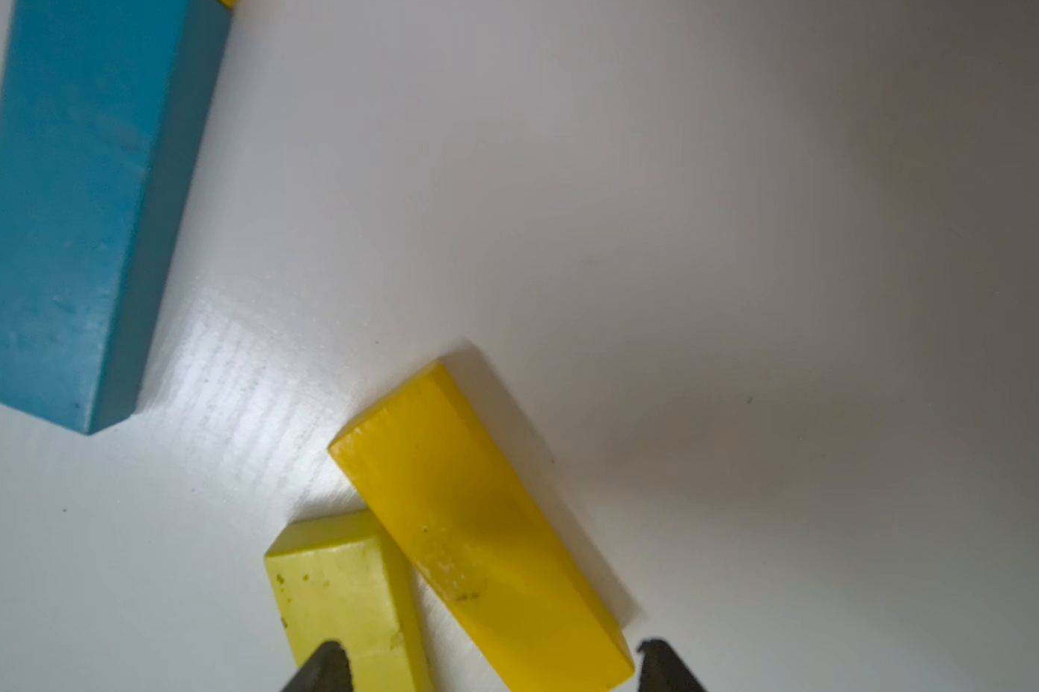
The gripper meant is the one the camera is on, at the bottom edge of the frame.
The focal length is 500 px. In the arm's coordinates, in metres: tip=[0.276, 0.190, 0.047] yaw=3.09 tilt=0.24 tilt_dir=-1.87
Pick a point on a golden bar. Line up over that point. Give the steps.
Golden bar: at (482, 561)
Going straight down, the gripper lands at: (481, 585)
Offset right in the image ≈ 0.000 m
Offset up in the image ≈ 0.006 m
Image right, in the arm's axes = (cos(yaw), sin(yaw)) = (cos(3.09), sin(3.09)) = (-0.999, 0.052)
Image up, in the arm's axes = (-sin(yaw), cos(yaw)) = (-0.052, -0.999)
Move = offset right × image right + offset up × image up = 0.000 × (-0.999, 0.052) + 0.006 × (-0.052, -0.999) = (0.000, -0.006) m
New position = tip + move = (0.276, 0.190) + (0.000, -0.006) = (0.276, 0.184) m
Distance to move = √(0.000² + (-0.006)²) = 0.006 m
Already lined up (within 0.02 m)? 0.006 < 0.02, so yes
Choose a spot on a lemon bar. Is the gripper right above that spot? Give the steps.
Lemon bar: at (356, 608)
Going straight down, the gripper lands at: (481, 585)
Offset right in the image ≈ -0.031 m
Offset up in the image ≈ -0.005 m
Image right, in the arm's axes = (cos(yaw), sin(yaw)) = (cos(3.09), sin(3.09)) = (-0.999, 0.052)
Image up, in the arm's axes = (-sin(yaw), cos(yaw)) = (-0.052, -0.999)
Move = offset right × image right + offset up × image up = -0.031 × (-0.999, 0.052) + (-0.005) × (-0.052, -0.999) = (0.031, 0.003) m
New position = tip + move = (0.276, 0.190) + (0.031, 0.003) = (0.307, 0.193) m
Distance to move = √(0.031² + 0.003²) = 0.031 m
Lined up (within 0.02 m)? 0.031 ≥ 0.02, so no
